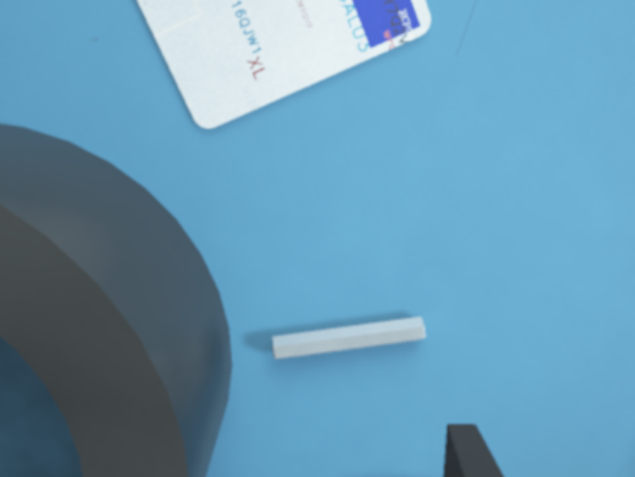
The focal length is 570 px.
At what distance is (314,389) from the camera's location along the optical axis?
0.139 metres

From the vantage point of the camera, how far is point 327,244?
0.131m

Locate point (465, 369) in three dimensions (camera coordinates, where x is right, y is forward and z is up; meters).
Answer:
(0.036, 0.138, -0.032)

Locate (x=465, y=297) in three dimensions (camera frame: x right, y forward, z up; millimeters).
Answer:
(35, 134, -14)

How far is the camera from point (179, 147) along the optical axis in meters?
0.126

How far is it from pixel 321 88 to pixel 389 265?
4.2 cm

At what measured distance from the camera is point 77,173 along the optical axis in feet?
0.356

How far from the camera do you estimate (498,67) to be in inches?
4.82

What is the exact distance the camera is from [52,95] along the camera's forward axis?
12.4cm

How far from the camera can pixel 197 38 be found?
12.0 cm

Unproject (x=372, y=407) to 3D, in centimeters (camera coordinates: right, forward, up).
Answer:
(1.4, 14.0, -4.2)

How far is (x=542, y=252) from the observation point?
13.2 centimetres

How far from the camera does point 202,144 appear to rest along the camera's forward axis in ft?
0.414
